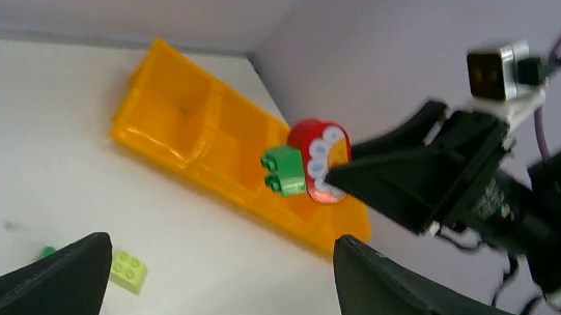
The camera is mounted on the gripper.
<question>Should a gripper that must stay clear of the small green plastic brick at (x=283, y=161) avoid moving left from the pale yellow-green square plastic brick at (x=129, y=269), as seen by the camera?</question>
<answer>no</answer>
<question>Which side of the photo, bottom or top, should a crop start from so that the small green plastic brick at (x=283, y=161) disappears before the pale yellow-green square plastic brick at (x=129, y=269)?</question>
<answer>top</answer>
<question>After exchanging the positions of the small green plastic brick at (x=283, y=161) and the pale yellow-green square plastic brick at (x=129, y=269), would the camera see the pale yellow-green square plastic brick at (x=129, y=269) as the nearer of the two?</question>
<answer>yes</answer>
<question>Would moving the gripper rightward in the image take it from the small green plastic brick at (x=283, y=161) toward the pale yellow-green square plastic brick at (x=129, y=269)?</question>
<answer>no</answer>
<question>If this photo were converted to a disparity image with closer points shown lighter, which would be darker, the small green plastic brick at (x=283, y=161) or the pale yellow-green square plastic brick at (x=129, y=269)?</question>
<answer>the pale yellow-green square plastic brick</answer>
